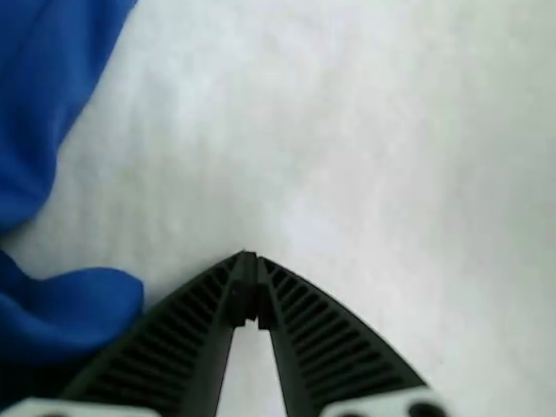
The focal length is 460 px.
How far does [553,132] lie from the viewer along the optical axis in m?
0.118

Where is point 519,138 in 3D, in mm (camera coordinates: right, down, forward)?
(62, -18, 119)

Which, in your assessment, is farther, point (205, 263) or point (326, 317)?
point (205, 263)

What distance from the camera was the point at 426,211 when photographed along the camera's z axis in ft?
0.405

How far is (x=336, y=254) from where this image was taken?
127mm

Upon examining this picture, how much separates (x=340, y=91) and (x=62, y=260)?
0.296 feet

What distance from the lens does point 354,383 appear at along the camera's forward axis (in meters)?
0.084

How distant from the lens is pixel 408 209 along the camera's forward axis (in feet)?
0.405

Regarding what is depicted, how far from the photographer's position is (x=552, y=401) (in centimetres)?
12.9

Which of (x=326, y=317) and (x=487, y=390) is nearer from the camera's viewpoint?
(x=326, y=317)

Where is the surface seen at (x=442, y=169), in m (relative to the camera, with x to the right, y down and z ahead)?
(0.043, -0.010, 0.121)

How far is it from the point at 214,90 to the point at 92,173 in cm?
4.1

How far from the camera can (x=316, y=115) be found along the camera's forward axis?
121mm

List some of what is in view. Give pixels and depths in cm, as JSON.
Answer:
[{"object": "blue shirt", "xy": [24, 109], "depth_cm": 10.2}]

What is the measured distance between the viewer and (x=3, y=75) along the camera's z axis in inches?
3.81

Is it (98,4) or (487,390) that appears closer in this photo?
(98,4)

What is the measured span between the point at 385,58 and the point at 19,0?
0.084m

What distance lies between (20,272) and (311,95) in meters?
0.095
